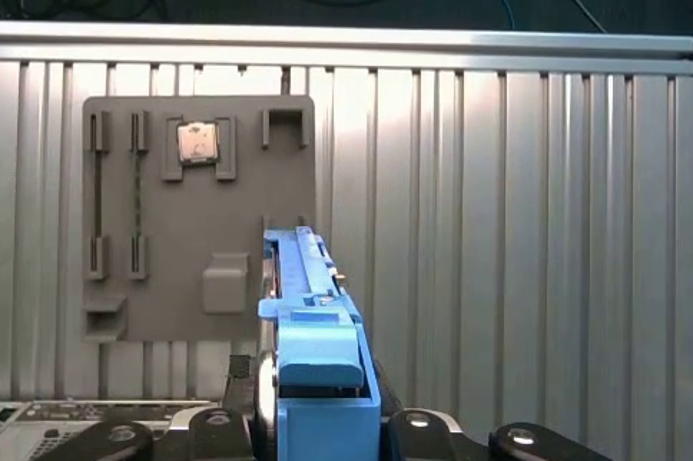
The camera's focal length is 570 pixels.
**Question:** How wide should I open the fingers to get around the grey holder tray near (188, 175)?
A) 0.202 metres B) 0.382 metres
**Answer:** A

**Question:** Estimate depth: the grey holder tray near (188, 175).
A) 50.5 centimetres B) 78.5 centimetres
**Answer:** A

